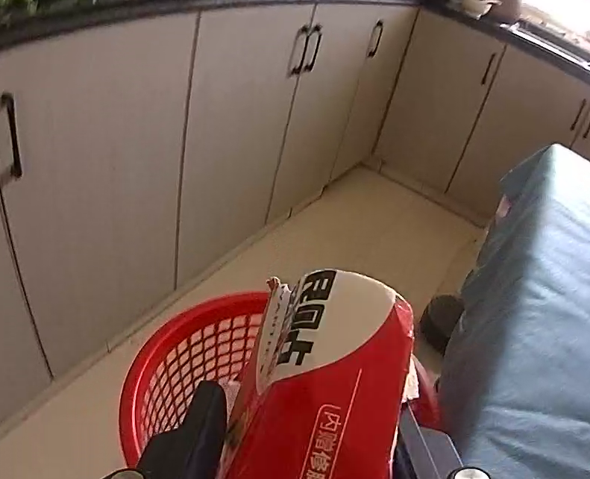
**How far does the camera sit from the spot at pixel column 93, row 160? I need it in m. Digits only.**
0.689

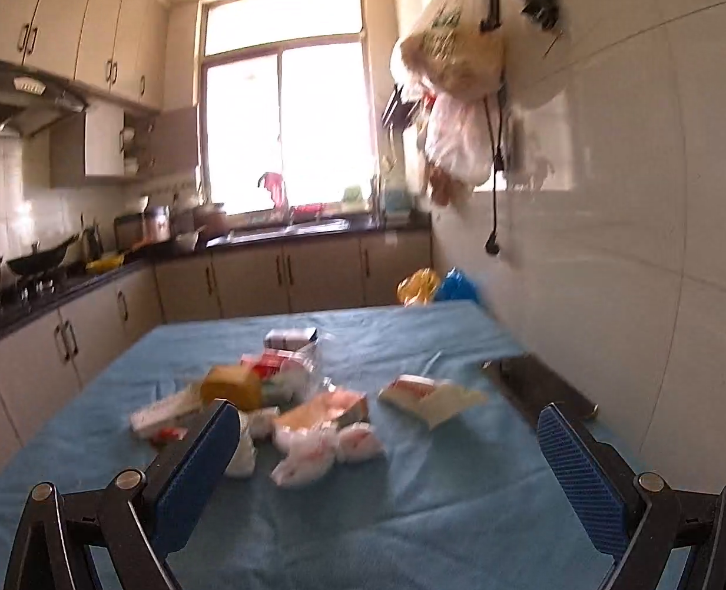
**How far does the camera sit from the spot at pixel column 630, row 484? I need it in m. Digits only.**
0.057

